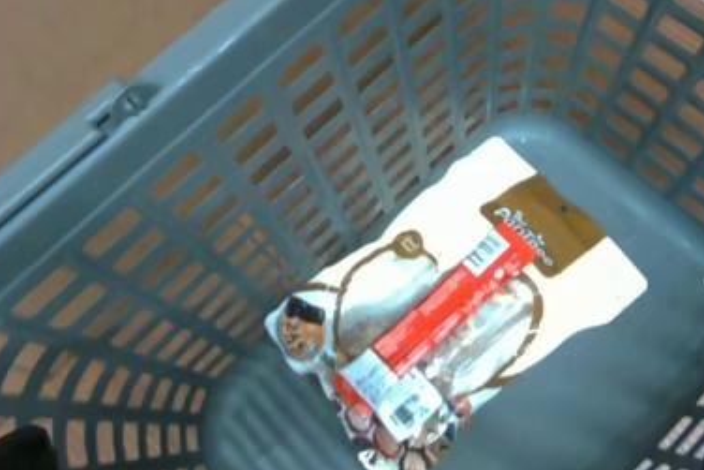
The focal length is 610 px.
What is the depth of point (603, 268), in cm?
41.5
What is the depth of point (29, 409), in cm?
26.8
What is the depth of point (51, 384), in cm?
27.8
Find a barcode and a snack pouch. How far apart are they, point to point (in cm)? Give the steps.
Barcode: pixel (493, 244), depth ≈ 41.2 cm
Snack pouch: pixel (414, 326), depth ≈ 39.1 cm
Gap in the image plane ≈ 7.6 cm
Depth gap = 41.2 - 39.1 = 2.1 cm
Distance = √(gap in the image plane² + depth gap²) = √(7.6² + 2.1²) = 7.9 cm
